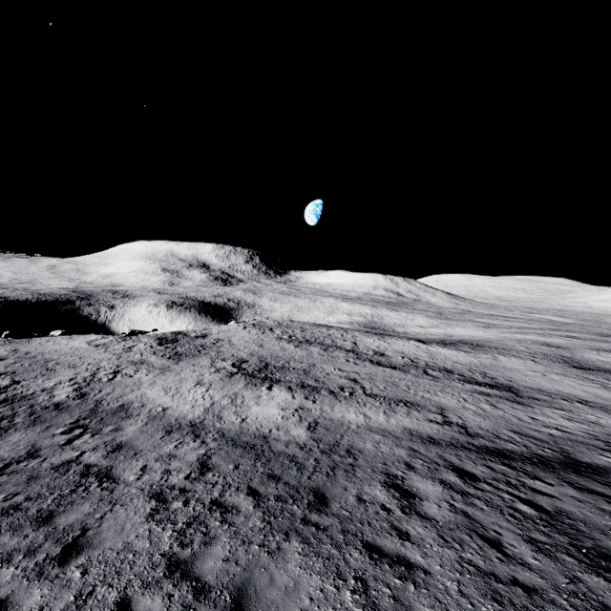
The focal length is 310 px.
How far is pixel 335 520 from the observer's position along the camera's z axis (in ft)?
25.1

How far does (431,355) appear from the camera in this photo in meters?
39.7

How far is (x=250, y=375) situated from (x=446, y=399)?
14.7 meters

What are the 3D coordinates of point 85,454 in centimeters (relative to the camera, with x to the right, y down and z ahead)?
(-801, 544, 1112)

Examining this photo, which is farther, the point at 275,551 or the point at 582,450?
the point at 582,450

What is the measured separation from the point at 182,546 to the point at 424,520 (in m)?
5.86

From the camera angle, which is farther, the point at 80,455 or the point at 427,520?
the point at 80,455

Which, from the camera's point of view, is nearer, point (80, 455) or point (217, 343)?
point (80, 455)

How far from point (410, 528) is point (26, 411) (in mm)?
17941

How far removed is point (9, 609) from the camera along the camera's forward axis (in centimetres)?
495

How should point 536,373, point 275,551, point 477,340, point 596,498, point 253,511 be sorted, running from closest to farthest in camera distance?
point 275,551
point 253,511
point 596,498
point 536,373
point 477,340

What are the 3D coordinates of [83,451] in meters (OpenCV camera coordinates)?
(-8.30, 5.44, 11.42)

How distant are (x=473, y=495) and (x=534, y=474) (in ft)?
12.0

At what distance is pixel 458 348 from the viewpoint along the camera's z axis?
45906 mm

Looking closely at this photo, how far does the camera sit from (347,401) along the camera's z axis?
19.6 meters

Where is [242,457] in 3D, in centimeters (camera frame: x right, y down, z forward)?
(-231, 563, 1130)

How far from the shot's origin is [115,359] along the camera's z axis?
2739 cm

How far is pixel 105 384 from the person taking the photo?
20156 mm

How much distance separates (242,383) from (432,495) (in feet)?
50.8

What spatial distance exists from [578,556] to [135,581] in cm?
927

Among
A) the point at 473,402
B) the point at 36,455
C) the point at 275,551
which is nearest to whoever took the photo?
the point at 275,551

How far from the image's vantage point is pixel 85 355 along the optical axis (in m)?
28.0

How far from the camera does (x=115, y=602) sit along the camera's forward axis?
5109 mm
